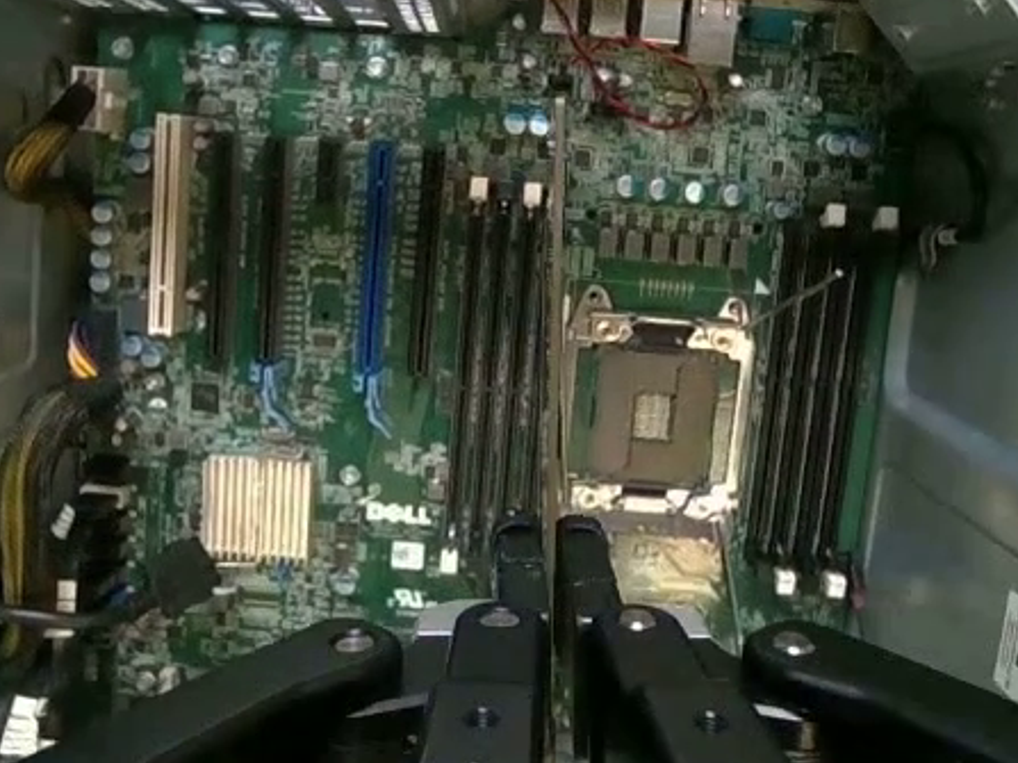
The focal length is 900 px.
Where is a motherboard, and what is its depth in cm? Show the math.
Location: (354, 235)
Edges: (118, 360), (883, 340)
Size in pixels = √((883 - 118)² + (360 - 340)²) = 765 px
Physical size ≈ 30.7 cm
Depth = focal length × physical size / size in pixels = 900 × 30.7 / 765 = 36.1 cm
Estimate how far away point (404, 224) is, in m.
0.357
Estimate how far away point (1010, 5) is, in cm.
21.6
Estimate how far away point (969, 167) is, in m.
0.305
